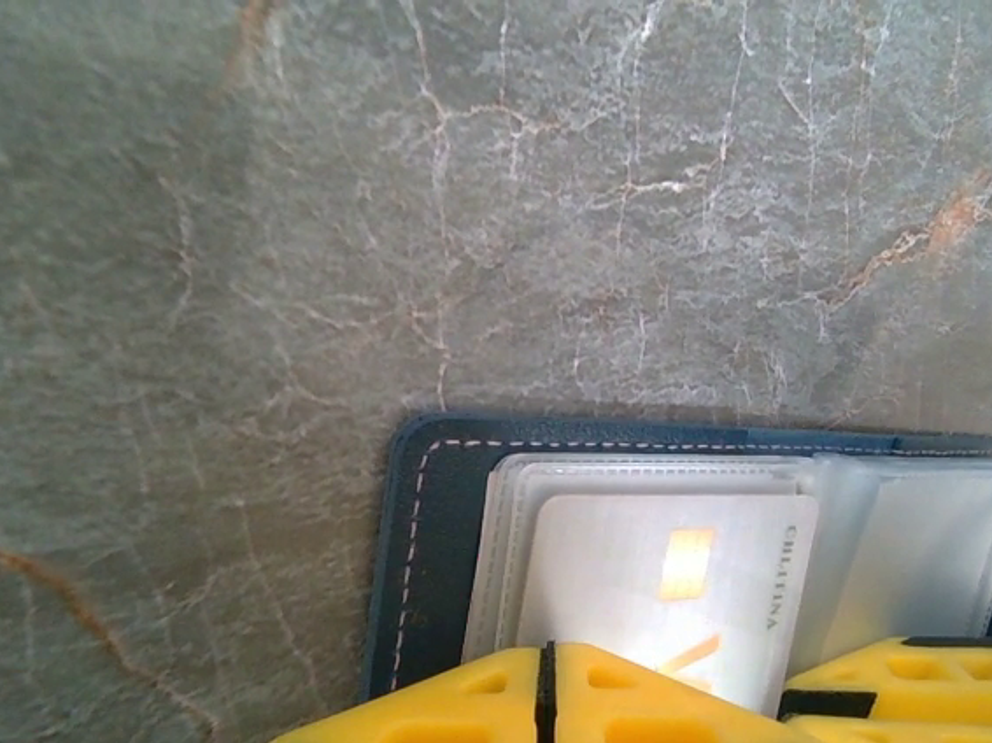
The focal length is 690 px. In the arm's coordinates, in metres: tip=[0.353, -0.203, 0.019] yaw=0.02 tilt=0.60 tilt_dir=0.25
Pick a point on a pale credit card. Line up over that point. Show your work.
Pale credit card: pixel (686, 586)
Going straight down, the gripper lands at: (511, 645)
Error right in the image: about 0.026 m
Error up in the image: about 0.005 m
Image right, in the arm's axes = (cos(yaw), sin(yaw)) = (cos(0.02), sin(0.02)) = (1.000, 0.020)
Image up, in the arm's axes = (-sin(yaw), cos(yaw)) = (-0.020, 1.000)
Move = error right * image right + error up * image up = 0.026 * (1.000, 0.020) + 0.005 * (-0.020, 1.000) = (0.026, 0.006) m
Goal = tip + move = (0.353, -0.203) + (0.026, 0.006) = (0.379, -0.197) m
Length of the move = sqrt(0.026^2 + 0.006^2) = 0.027 m
Already lined up (within 0.02 m)? 0.027 >= 0.02, so no
